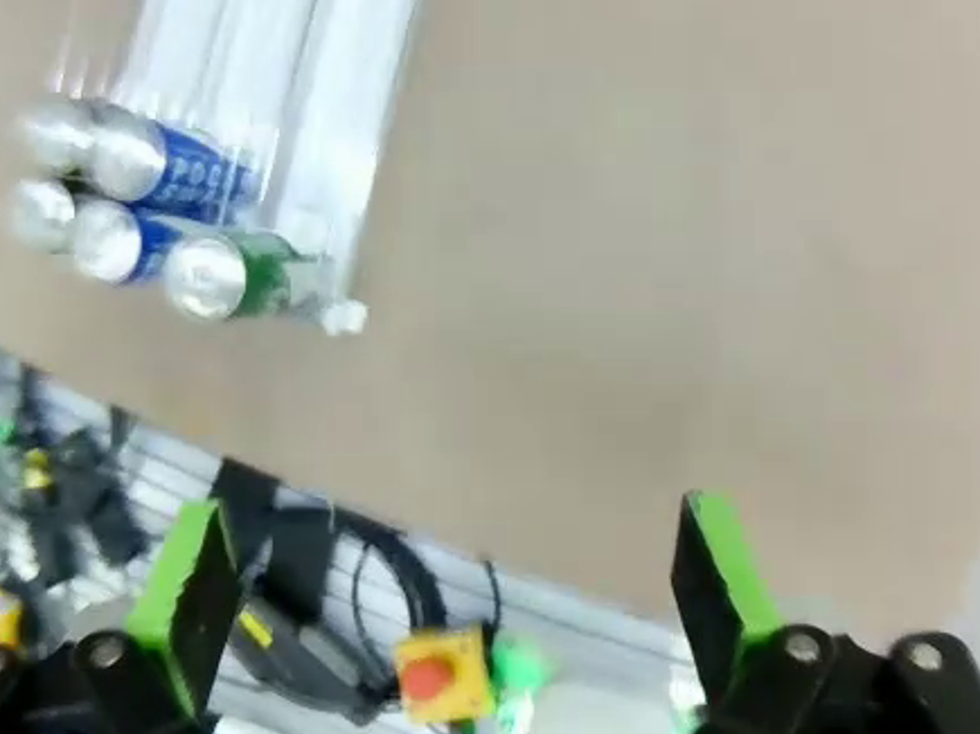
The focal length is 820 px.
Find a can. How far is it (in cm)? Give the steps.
Pixel: (233, 275)
Opposite edges: (237, 232), (244, 315)
Size in the image = sqrt((244 - 237)**2 + (315 - 232)**2) = 83 px
Real size ~ 4.6 cm
Depth = focal length * real size / size in the image = 820 * 4.6 / 83 = 45.4 cm
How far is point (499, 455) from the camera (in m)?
0.549
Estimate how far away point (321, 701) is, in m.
0.723
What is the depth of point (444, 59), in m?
0.548
